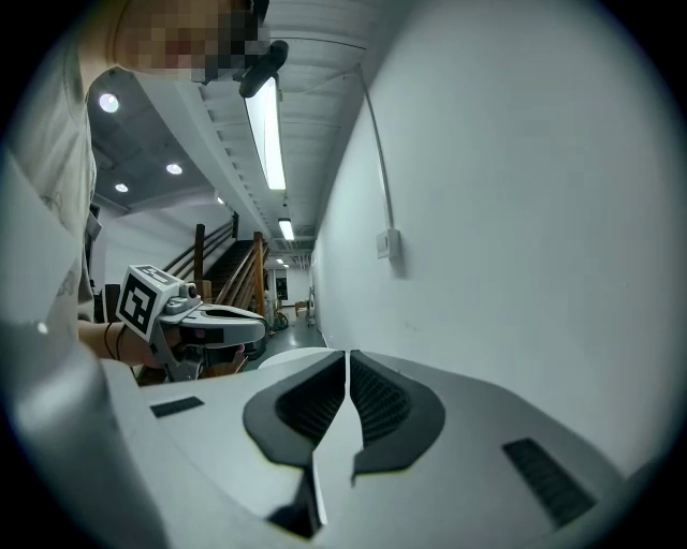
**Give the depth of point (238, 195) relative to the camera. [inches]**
50.8in

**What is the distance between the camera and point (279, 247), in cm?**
288.8cm

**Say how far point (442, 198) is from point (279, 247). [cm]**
302.6cm

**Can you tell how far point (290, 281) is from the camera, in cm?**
312.0cm

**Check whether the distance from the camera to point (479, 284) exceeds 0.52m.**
nope

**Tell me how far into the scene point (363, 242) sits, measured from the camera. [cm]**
72.3cm

